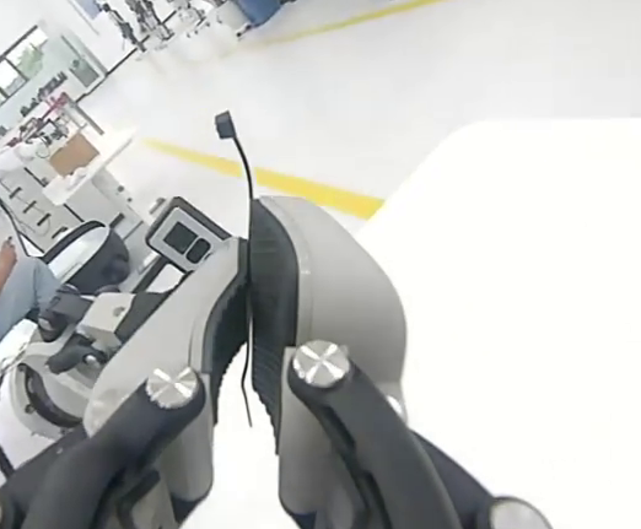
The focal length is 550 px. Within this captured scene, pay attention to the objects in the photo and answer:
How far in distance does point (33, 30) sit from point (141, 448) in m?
7.05

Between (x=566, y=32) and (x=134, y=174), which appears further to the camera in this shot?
(x=134, y=174)

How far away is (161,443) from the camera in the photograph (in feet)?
0.26

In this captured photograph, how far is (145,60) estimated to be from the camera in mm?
6103

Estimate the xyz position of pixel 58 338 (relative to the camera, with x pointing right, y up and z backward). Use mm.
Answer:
(-127, -35, -250)

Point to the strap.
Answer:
[226, 127]

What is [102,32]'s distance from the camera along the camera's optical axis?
19.802 feet

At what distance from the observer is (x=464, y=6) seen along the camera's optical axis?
2837mm

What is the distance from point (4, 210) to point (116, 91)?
3747 mm

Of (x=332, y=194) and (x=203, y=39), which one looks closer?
(x=332, y=194)

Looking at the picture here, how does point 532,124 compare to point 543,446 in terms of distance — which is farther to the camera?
point 532,124

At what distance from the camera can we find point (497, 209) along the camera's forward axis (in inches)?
23.90

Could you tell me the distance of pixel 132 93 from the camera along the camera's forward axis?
5861mm

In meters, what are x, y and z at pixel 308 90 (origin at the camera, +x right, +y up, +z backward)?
(-0.098, 1.082, -3.330)

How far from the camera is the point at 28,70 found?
569.2cm

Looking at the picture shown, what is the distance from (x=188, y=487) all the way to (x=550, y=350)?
42.1 centimetres

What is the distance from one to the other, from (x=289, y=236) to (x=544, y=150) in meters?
0.59

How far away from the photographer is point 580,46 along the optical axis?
6.599 ft
